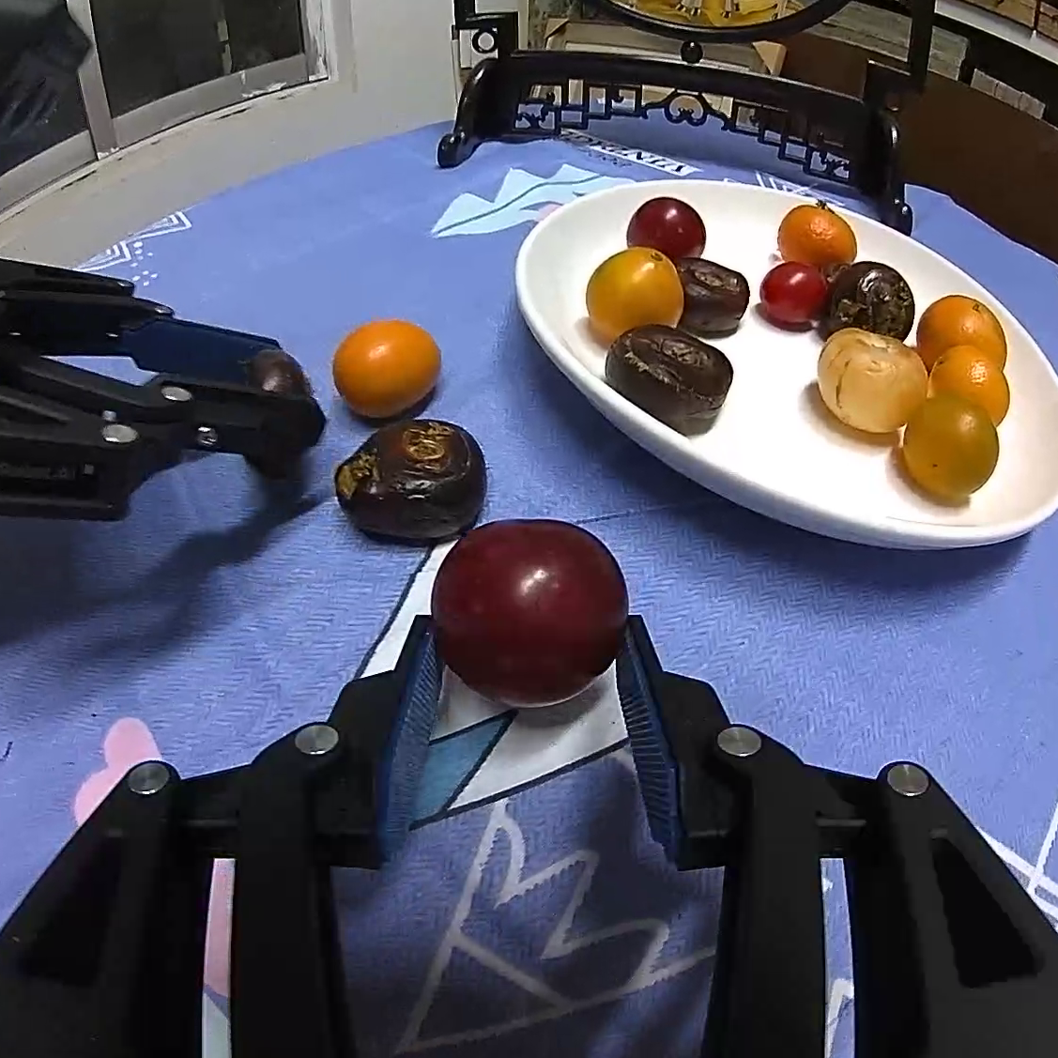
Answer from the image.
object width the dark brown wrinkled fruit at 414,483:
4.5 centimetres
the dark red fruit at 529,598 grip opening:
3.8 centimetres
range to the dark brown wrinkled fruit at 414,483:
15.9 centimetres
more distant: the plate or the dark red fruit at 529,598:
the plate
